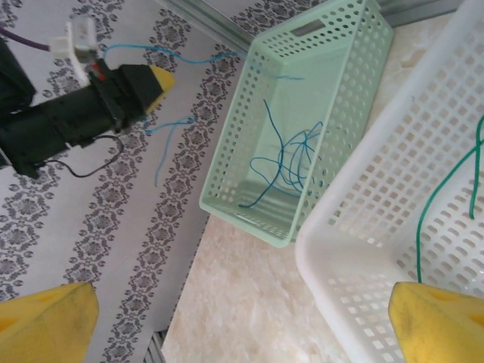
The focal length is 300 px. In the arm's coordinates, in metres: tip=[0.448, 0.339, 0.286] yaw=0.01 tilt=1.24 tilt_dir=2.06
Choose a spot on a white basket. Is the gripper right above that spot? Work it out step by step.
White basket: at (355, 243)
Where the gripper would land: right of the picture
Offset right in the picture ≈ -0.083 m
Offset up in the picture ≈ 0.088 m
Picture right, in the arm's axes = (cos(yaw), sin(yaw)) = (cos(0.01), sin(0.01)) = (1.000, 0.010)
Picture up, in the arm's axes = (-sin(yaw), cos(yaw)) = (-0.010, 1.000)
Move = offset right × picture right + offset up × picture up = -0.083 × (1.000, 0.010) + 0.088 × (-0.010, 1.000) = (-0.084, 0.087) m
Goal = tip + move = (0.448, 0.339) + (-0.084, 0.087) = (0.364, 0.426) m
Distance to move = √((-0.084)² + 0.087²) = 0.121 m
Lined up (within 0.02 m)? 0.121 ≥ 0.02, so no
